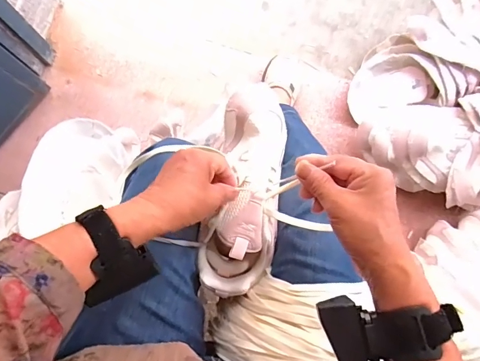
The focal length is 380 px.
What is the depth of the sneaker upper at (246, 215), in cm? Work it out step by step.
Edges: (266, 84), (225, 297)
Physical size ≈ 26.7 cm
Size in pixels = √((266 - 225)² + (297 - 84)²) = 217 px
Distance from the camera = focal length × physical size / size in pixels = 380 × 26.7 / 217 = 46.8 cm
